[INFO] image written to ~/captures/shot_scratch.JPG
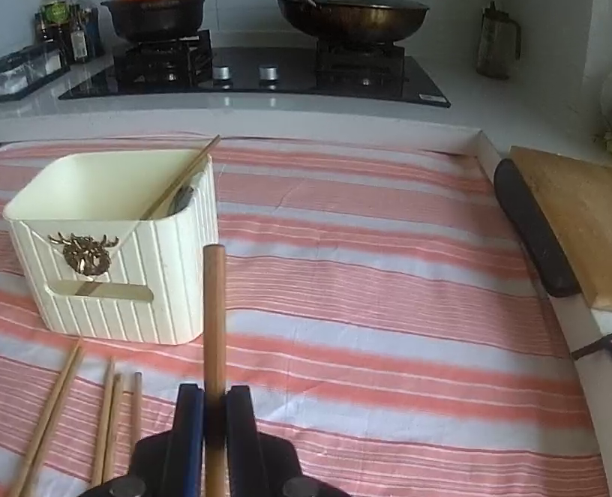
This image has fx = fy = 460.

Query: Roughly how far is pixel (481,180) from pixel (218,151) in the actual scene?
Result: 410 mm
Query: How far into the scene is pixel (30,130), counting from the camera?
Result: 737 mm
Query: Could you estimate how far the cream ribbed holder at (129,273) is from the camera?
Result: 330 mm
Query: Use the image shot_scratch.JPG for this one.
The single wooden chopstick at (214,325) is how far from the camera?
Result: 134 mm
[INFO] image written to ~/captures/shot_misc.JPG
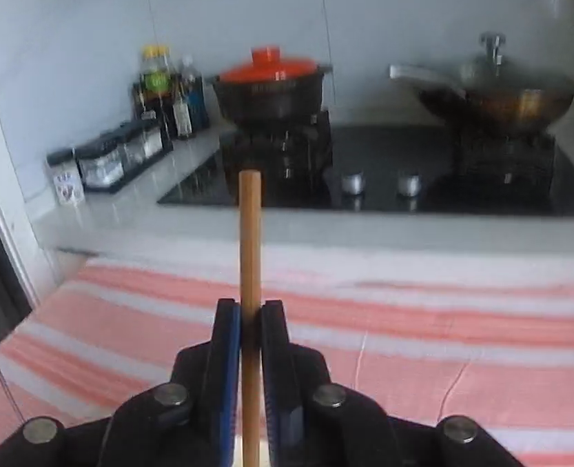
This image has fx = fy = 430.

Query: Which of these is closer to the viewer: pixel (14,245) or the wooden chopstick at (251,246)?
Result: the wooden chopstick at (251,246)
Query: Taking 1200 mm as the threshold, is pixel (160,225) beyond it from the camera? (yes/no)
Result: no
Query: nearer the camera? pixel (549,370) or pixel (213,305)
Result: pixel (549,370)
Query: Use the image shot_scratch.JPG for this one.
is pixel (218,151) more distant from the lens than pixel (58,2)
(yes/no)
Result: no
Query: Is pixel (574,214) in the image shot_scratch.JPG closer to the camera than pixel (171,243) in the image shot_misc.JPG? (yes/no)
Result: yes
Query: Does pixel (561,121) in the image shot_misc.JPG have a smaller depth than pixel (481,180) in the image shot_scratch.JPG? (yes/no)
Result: no
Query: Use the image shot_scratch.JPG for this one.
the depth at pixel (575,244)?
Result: 400 mm
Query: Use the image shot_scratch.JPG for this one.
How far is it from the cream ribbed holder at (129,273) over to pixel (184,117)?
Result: 462 mm
